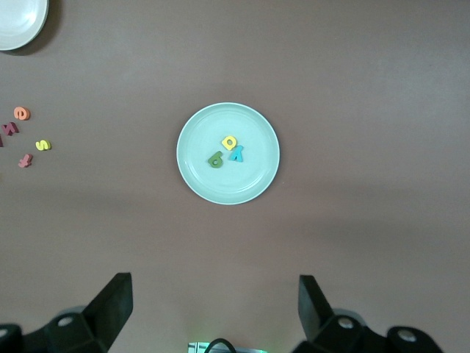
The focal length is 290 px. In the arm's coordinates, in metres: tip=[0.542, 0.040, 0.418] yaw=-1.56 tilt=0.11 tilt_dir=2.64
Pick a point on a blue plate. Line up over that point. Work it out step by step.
Blue plate: at (244, 173)
Where the gripper would land: (240, 163)
Offset right in the image ≈ 0.007 m
Offset up in the image ≈ -0.021 m
Image right, in the arm's axes = (cos(yaw), sin(yaw)) = (cos(-1.56), sin(-1.56)) = (0.011, -1.000)
Image up, in the arm's axes = (-sin(yaw), cos(yaw)) = (1.000, 0.011)
Move = offset right * image right + offset up * image up = 0.007 * (0.011, -1.000) + (-0.021) * (1.000, 0.011) = (-0.021, -0.007) m
Goal = tip + move = (0.542, 0.040) + (-0.021, -0.007) = (0.521, 0.033) m
Distance to move = sqrt((-0.021)^2 + (-0.007)^2) = 0.022 m
Already lined up (within 0.02 m)? 0.022 >= 0.02, so no
